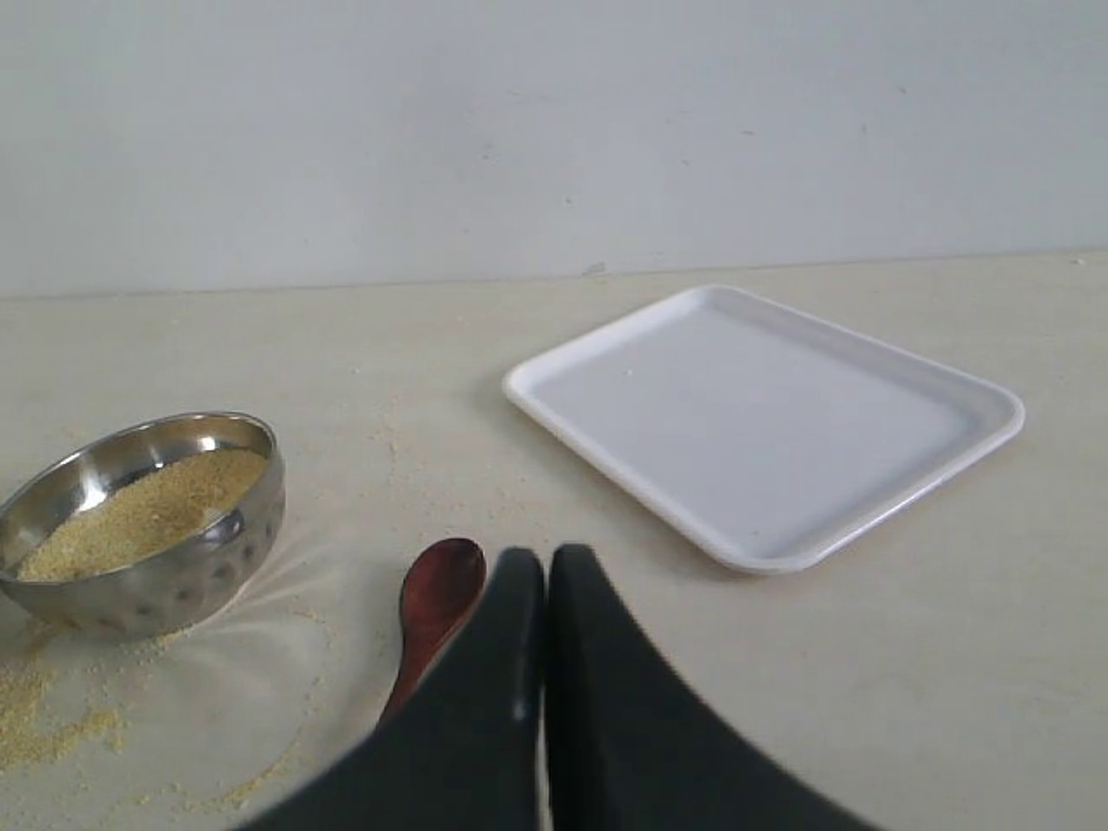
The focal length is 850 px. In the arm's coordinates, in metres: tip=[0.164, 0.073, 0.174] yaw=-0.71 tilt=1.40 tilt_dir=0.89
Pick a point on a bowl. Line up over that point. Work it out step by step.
Bowl: pixel (186, 580)
Spot straight below the gripper: below the picture
Gap right in the picture ≈ -0.191 m
Gap up in the picture ≈ 0.200 m
Picture right, in the arm's axes = (cos(yaw), sin(yaw)) = (cos(-0.71), sin(-0.71)) = (0.758, -0.652)
Picture up, in the arm's axes = (-sin(yaw), cos(yaw)) = (0.652, 0.758)
Move = gap right * picture right + gap up * picture up = -0.191 * (0.758, -0.652) + 0.200 * (0.652, 0.758) = (-0.014, 0.276) m
New position = tip + move = (0.164, 0.073) + (-0.014, 0.276) = (0.150, 0.349) m
Length of the move = sqrt((-0.014)^2 + 0.276^2) = 0.276 m
Lined up already (within 0.02 m)? 0.276 >= 0.02, so no
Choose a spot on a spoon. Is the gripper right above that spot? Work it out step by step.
Spoon: pixel (444, 580)
Spot straight below the gripper: below the picture
Gap right in the picture ≈ -0.085 m
Gap up in the picture ≈ 0.213 m
Picture right, in the arm's axes = (cos(yaw), sin(yaw)) = (cos(-0.71), sin(-0.71)) = (0.758, -0.652)
Picture up, in the arm's axes = (-sin(yaw), cos(yaw)) = (0.652, 0.758)
Move = gap right * picture right + gap up * picture up = -0.085 * (0.758, -0.652) + 0.213 * (0.652, 0.758) = (0.074, 0.217) m
New position = tip + move = (0.164, 0.073) + (0.074, 0.217) = (0.238, 0.290) m
Length of the move = sqrt(0.074^2 + 0.217^2) = 0.229 m
Lined up (within 0.02 m)? 0.229 >= 0.02, so no
